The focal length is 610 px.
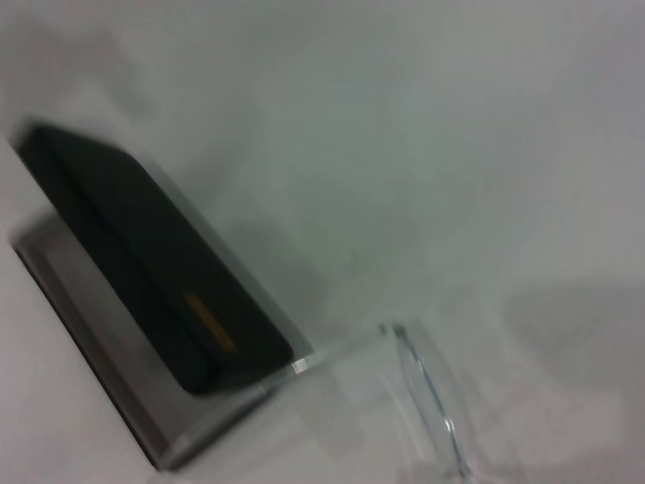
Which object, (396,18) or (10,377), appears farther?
(396,18)

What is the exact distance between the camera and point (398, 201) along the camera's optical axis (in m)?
0.328

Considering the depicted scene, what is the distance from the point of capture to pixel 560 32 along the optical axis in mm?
356

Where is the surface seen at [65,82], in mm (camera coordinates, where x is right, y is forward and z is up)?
(-160, 373, 98)

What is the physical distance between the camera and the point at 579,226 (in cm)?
31.1

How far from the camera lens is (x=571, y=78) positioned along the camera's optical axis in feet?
1.132

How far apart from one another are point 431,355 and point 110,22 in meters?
0.286

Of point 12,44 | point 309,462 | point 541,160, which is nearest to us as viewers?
point 309,462

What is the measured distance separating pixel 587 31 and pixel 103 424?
1.099ft

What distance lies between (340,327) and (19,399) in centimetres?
16.0

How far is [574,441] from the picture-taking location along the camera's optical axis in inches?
10.63

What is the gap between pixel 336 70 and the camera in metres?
0.359

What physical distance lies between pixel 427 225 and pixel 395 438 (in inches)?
4.30

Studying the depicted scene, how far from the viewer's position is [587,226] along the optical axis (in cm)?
31.1

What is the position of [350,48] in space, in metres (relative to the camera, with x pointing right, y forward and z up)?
(0.012, 0.363, 0.115)

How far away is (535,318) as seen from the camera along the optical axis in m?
0.294

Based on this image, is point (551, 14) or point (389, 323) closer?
point (389, 323)

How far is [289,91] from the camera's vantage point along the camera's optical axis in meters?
0.359

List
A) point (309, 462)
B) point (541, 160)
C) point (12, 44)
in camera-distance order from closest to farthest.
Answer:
point (309, 462) < point (541, 160) < point (12, 44)

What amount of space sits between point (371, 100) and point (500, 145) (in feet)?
0.256

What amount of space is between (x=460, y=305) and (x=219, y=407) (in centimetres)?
12.5

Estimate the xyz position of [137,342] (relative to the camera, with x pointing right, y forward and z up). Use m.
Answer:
(-0.094, 0.301, -0.048)

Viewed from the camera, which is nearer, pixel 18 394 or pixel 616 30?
pixel 18 394
